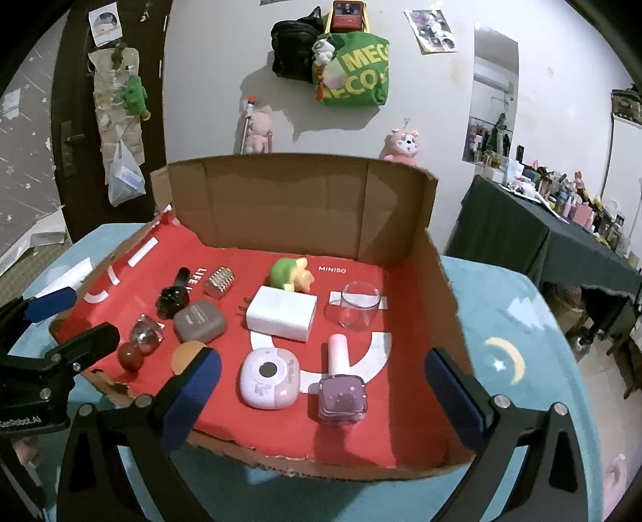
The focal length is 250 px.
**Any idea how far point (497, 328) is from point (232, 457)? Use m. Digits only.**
0.305

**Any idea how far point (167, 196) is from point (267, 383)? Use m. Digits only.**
0.305

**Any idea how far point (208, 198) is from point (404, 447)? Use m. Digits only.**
0.361

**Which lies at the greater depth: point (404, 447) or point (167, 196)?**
point (167, 196)

